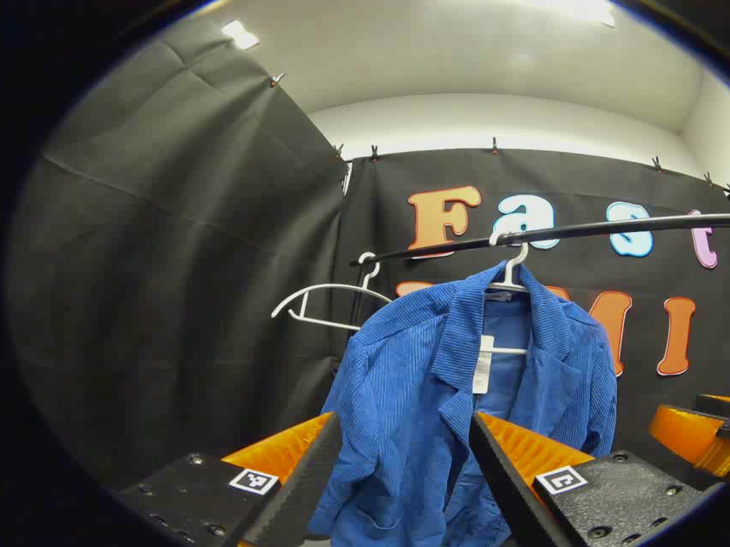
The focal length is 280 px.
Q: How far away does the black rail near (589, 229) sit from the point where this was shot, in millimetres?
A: Roughly 243 mm from the viewpoint.
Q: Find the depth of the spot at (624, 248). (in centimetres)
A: Maybe 54.5 cm.
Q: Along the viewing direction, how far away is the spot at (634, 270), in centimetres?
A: Roughly 50.9 cm.
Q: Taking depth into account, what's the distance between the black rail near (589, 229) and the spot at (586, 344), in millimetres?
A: They're about 179 mm apart.
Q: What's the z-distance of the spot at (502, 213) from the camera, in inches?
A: 32.4 in or so.
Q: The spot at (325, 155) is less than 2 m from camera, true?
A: yep
